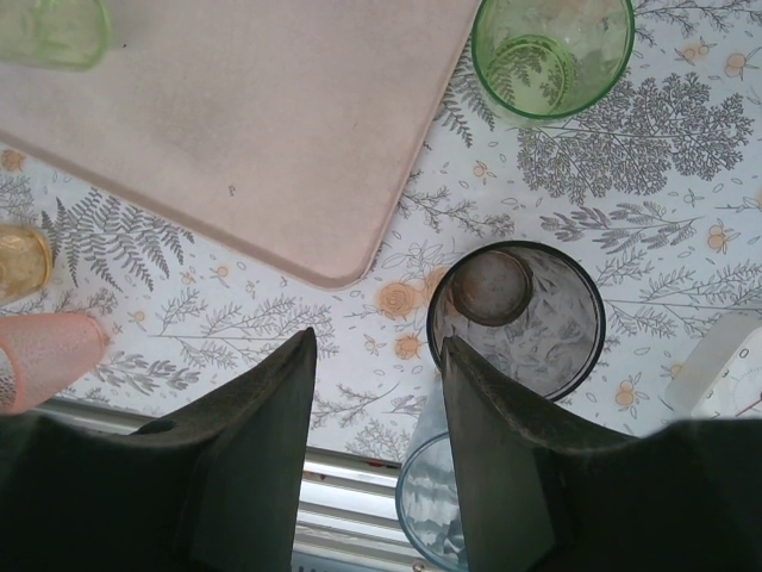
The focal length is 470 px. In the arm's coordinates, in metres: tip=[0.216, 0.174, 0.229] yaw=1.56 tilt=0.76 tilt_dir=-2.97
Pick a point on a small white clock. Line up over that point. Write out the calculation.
Small white clock: pixel (718, 384)
Going straight down, the gripper lands at: (429, 273)
Offset right in the image ≈ 0.201 m
Offset up in the image ≈ -0.071 m
Image right, in the arm's axes = (cos(yaw), sin(yaw)) = (cos(1.56), sin(1.56)) = (0.011, 1.000)
Image up, in the arm's axes = (-sin(yaw), cos(yaw)) = (-1.000, 0.011)
Move = offset right × image right + offset up × image up = 0.201 × (0.011, 1.000) + (-0.071) × (-1.000, 0.011) = (0.073, 0.200) m
Target = tip + move = (0.216, 0.174) + (0.073, 0.200) = (0.289, 0.374) m
Distance to move = √(0.073² + 0.200²) = 0.213 m
Lined up already (within 0.02 m)? 0.213 ≥ 0.02, so no
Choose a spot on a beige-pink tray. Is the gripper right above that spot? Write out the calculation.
Beige-pink tray: pixel (263, 124)
Going straight down, the gripper lands at: (429, 273)
Offset right in the image ≈ -0.129 m
Offset up in the image ≈ 0.115 m
Image right, in the arm's axes = (cos(yaw), sin(yaw)) = (cos(1.56), sin(1.56)) = (0.011, 1.000)
Image up, in the arm's axes = (-sin(yaw), cos(yaw)) = (-1.000, 0.011)
Move = offset right × image right + offset up × image up = -0.129 × (0.011, 1.000) + 0.115 × (-1.000, 0.011) = (-0.116, -0.128) m
Target = tip + move = (0.216, 0.174) + (-0.116, -0.128) = (0.100, 0.046) m
Distance to move = √((-0.116)² + (-0.128)²) = 0.173 m
Lined up (within 0.02 m)? 0.173 ≥ 0.02, so no
